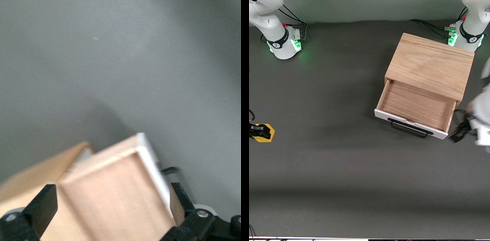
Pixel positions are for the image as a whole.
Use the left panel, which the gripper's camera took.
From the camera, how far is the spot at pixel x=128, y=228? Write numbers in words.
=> Forty-two centimetres.
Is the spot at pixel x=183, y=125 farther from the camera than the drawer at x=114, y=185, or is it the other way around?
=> The spot at pixel x=183, y=125.
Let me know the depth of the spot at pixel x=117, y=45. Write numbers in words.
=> Forty-five centimetres.
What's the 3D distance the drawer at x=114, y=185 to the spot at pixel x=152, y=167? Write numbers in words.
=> Twelve centimetres.
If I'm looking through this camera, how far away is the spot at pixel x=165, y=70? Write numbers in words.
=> Forty-five centimetres.
